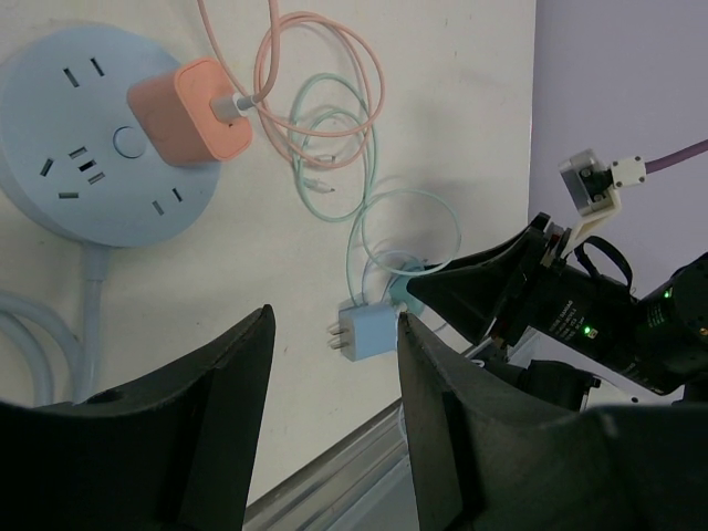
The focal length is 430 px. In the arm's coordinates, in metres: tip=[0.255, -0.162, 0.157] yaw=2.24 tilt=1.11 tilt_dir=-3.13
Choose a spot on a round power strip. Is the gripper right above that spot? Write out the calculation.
Round power strip: pixel (82, 170)
Where the gripper would land: (139, 281)
Offset right in the image: about -0.038 m
Offset up in the image: about 0.055 m
Image right, in the arm's axes = (cos(yaw), sin(yaw)) = (cos(2.24), sin(2.24)) = (-0.620, 0.784)
Image up, in the arm's axes = (-sin(yaw), cos(yaw)) = (-0.784, -0.620)
Move = offset right * image right + offset up * image up = -0.038 * (-0.620, 0.784) + 0.055 * (-0.784, -0.620) = (-0.020, -0.064) m
Goal = tip + move = (0.255, -0.162) + (-0.020, -0.064) = (0.235, -0.226) m
Distance to move = sqrt((-0.020)^2 + (-0.064)^2) = 0.067 m
Lined up (within 0.02 m)? 0.067 >= 0.02, so no
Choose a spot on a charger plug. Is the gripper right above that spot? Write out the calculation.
Charger plug: pixel (367, 334)
Where the gripper would land: (139, 281)
Offset right in the image: about 0.179 m
Offset up in the image: about -0.059 m
Image right, in the arm's axes = (cos(yaw), sin(yaw)) = (cos(2.24), sin(2.24)) = (-0.620, 0.784)
Image up, in the arm's axes = (-sin(yaw), cos(yaw)) = (-0.784, -0.620)
Move = offset right * image right + offset up * image up = 0.179 * (-0.620, 0.784) + (-0.059) * (-0.784, -0.620) = (-0.065, 0.177) m
Goal = tip + move = (0.255, -0.162) + (-0.065, 0.177) = (0.190, 0.015) m
Distance to move = sqrt((-0.065)^2 + 0.177^2) = 0.189 m
Lined up (within 0.02 m)? 0.189 >= 0.02, so no
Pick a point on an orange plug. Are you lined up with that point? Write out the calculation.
Orange plug: pixel (170, 102)
Where the gripper would land: (139, 281)
Offset right in the image: about -0.014 m (measured parallel to the ground, though from here the point appears right of the landing spot)
Offset up in the image: about 0.084 m
Image right, in the arm's axes = (cos(yaw), sin(yaw)) = (cos(2.24), sin(2.24)) = (-0.620, 0.784)
Image up, in the arm's axes = (-sin(yaw), cos(yaw)) = (-0.784, -0.620)
Move = offset right * image right + offset up * image up = -0.014 * (-0.620, 0.784) + 0.084 * (-0.784, -0.620) = (-0.057, -0.063) m
Goal = tip + move = (0.255, -0.162) + (-0.057, -0.063) = (0.198, -0.225) m
Distance to move = sqrt((-0.057)^2 + (-0.063)^2) = 0.085 m
Lined up (within 0.02 m)? 0.085 >= 0.02, so no
